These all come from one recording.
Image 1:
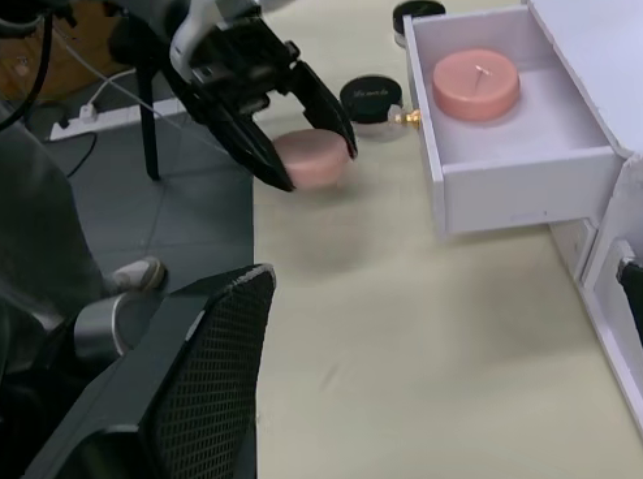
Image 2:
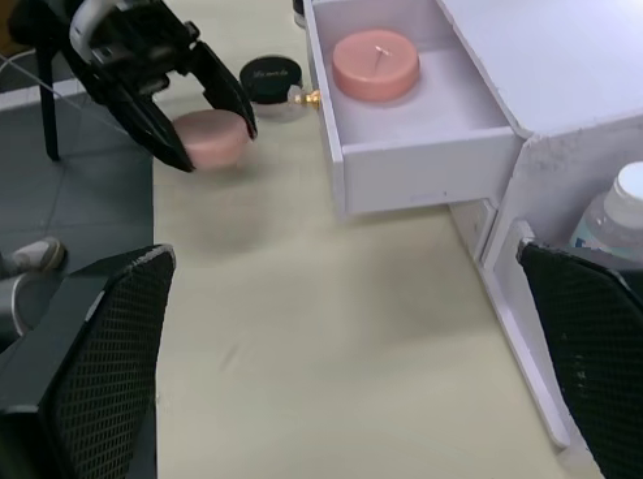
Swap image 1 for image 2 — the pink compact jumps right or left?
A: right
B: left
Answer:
B
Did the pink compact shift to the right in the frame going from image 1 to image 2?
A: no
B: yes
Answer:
A
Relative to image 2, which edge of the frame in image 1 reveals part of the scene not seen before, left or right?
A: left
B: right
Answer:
A
